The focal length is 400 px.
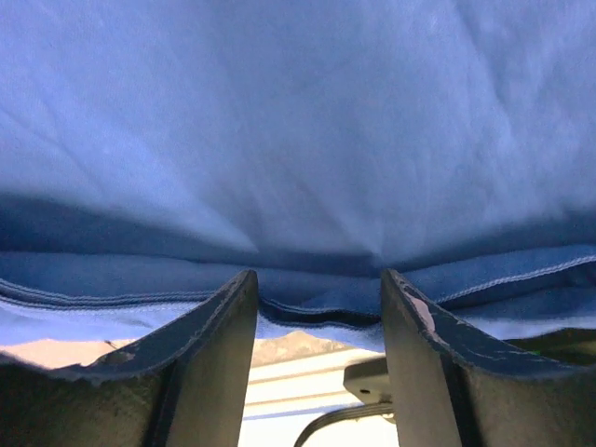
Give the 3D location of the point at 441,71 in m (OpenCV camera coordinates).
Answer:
(0.037, -0.039, 0.100)

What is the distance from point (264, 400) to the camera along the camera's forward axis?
289 millimetres

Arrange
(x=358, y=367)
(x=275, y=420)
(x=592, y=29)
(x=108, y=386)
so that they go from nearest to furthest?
(x=108, y=386), (x=592, y=29), (x=358, y=367), (x=275, y=420)

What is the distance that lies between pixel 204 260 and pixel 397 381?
0.306ft

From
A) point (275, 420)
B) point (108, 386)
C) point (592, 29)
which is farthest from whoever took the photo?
point (275, 420)

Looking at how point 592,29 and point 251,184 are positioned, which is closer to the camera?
point 592,29

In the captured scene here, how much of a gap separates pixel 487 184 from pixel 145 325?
15.4 cm

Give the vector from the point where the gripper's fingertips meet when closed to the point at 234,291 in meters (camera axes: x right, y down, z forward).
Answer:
(-0.025, 0.000, -0.035)

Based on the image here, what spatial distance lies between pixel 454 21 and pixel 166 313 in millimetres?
148

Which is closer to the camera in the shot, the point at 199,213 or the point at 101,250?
the point at 199,213

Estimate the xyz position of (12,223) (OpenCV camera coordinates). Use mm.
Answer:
(-118, 0, 172)

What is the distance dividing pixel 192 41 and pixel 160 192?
0.059 m

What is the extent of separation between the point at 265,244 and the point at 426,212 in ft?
0.204

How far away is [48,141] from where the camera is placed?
0.465 ft

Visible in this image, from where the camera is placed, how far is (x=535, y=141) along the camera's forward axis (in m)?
0.107

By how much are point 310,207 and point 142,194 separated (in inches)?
2.44

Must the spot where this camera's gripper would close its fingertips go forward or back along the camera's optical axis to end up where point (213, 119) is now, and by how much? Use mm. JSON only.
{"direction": "back", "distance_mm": 25}

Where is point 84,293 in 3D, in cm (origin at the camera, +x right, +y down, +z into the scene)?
(-8.8, 2.9, 17.1)

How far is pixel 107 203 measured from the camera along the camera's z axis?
0.157 m

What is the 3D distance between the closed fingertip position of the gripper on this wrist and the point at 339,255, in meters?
0.013

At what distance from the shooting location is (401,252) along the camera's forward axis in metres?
0.148

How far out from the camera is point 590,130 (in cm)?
10.2

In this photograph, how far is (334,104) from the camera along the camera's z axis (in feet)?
0.369

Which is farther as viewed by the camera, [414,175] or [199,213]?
[199,213]

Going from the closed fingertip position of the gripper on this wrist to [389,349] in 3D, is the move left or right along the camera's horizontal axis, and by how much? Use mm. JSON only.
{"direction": "right", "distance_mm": 20}

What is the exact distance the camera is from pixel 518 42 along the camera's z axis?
0.299 feet

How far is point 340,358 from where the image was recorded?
22.2 cm
